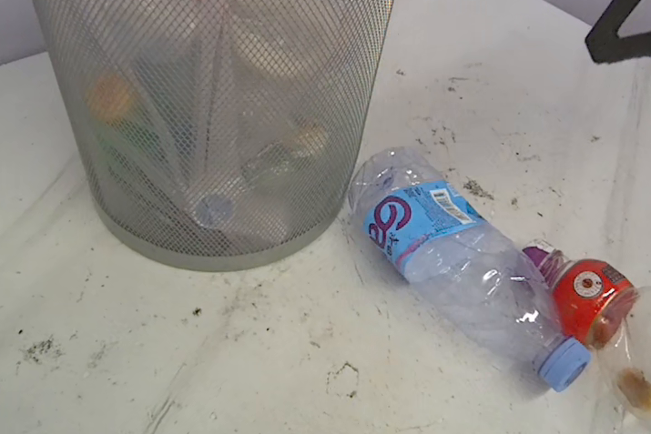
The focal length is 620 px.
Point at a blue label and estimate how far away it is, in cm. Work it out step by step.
Location: (422, 215)
Opposite edges: (376, 245), (458, 193)
Apparent span = √((458 − 376)² + (245 − 193)²) = 97 px
Actual span ≈ 7.3 cm
Depth = focal length × actual span / apparent span = 620 × 7.3 / 97 = 46.7 cm
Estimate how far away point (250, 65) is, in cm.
33.2
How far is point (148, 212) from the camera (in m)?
0.417
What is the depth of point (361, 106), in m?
0.421
